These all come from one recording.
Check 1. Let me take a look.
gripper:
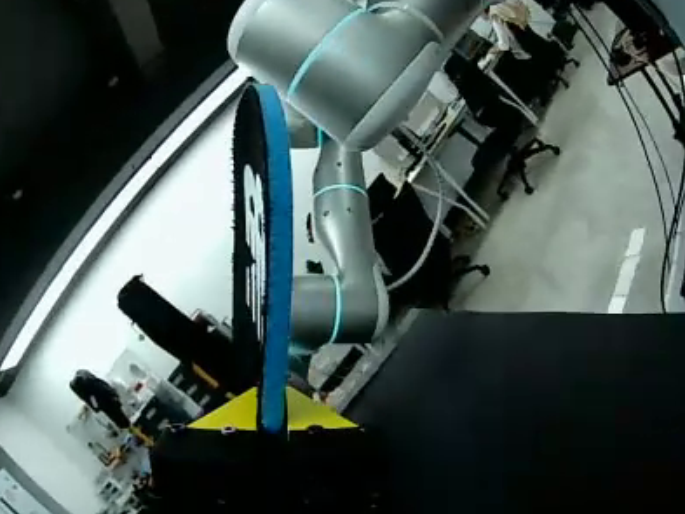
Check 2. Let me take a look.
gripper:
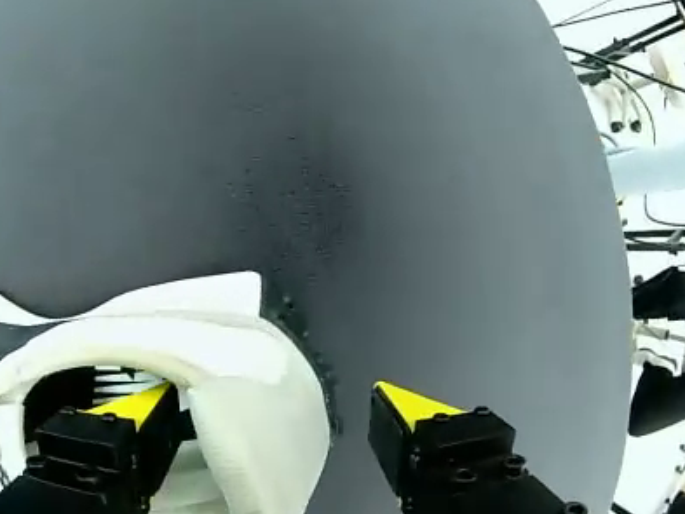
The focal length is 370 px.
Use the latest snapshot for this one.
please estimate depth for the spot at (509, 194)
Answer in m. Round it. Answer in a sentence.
Seen from the camera, the spot at (509, 194) lies at a depth of 0.2 m.

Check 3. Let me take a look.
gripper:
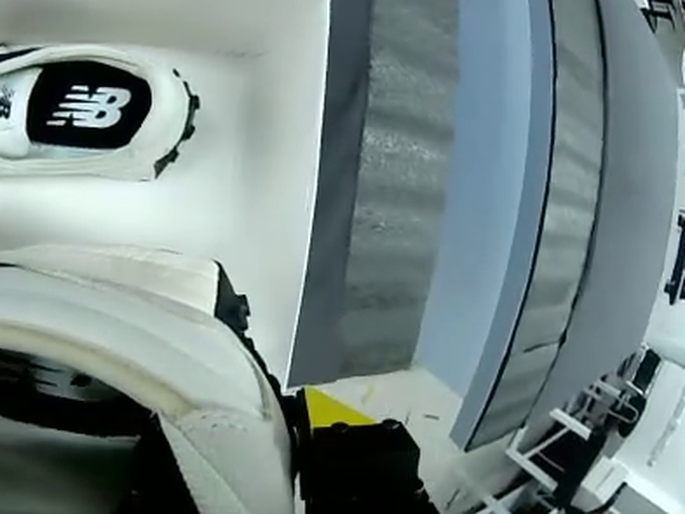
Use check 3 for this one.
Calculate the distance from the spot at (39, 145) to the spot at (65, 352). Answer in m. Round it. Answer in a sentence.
The 3D distance between the spot at (39, 145) and the spot at (65, 352) comes to 0.2 m.

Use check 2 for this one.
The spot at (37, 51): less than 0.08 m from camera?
no

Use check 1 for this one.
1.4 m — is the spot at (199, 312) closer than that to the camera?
no

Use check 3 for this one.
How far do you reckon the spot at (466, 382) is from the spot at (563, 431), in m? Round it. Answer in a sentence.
The direct distance between the spot at (466, 382) and the spot at (563, 431) works out to 2.8 m.

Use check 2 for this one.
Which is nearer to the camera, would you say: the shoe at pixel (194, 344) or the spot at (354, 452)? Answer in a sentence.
Out of the shoe at pixel (194, 344) and the spot at (354, 452), closest to the camera is the shoe at pixel (194, 344).

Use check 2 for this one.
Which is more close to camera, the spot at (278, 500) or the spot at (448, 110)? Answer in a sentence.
For the spot at (278, 500) versus the spot at (448, 110), closer to the camera is the spot at (278, 500).

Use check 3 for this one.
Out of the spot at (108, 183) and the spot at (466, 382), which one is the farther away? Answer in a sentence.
Given the spot at (108, 183) and the spot at (466, 382), the farther one from the lens is the spot at (466, 382).

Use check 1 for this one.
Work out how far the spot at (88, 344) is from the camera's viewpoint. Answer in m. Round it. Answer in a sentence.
The spot at (88, 344) appears at a camera distance of 2.8 m.

